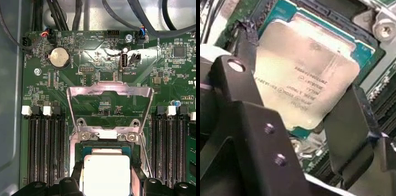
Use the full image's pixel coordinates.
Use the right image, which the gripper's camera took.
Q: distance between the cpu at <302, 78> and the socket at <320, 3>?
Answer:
Roughly 3.1 cm.
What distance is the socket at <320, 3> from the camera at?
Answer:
Roughly 14.6 cm.
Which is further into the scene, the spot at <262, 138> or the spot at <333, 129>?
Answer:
The spot at <333, 129>.
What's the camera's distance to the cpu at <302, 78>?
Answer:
Roughly 15.2 cm.
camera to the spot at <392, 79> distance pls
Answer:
Roughly 17.0 cm.
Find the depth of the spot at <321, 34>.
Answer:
Roughly 14.7 cm.
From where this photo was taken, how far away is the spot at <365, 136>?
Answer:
Roughly 13.3 cm.
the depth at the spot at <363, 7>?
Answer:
Roughly 15.0 cm.
